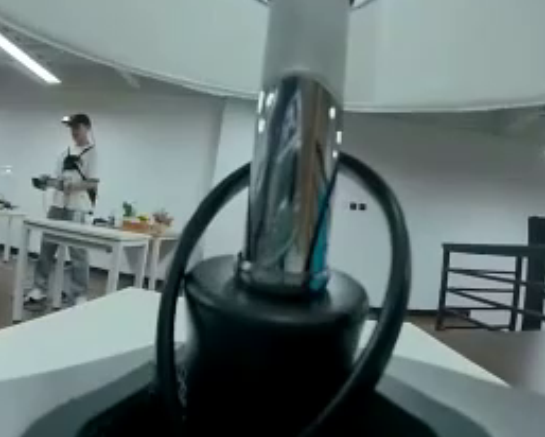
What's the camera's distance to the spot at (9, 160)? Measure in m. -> 3.89 metres
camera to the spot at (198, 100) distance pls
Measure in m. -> 4.07 metres
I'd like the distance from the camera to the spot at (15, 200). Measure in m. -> 3.89 metres
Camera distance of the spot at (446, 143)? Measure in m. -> 4.00 metres
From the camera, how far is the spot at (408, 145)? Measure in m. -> 4.02 metres
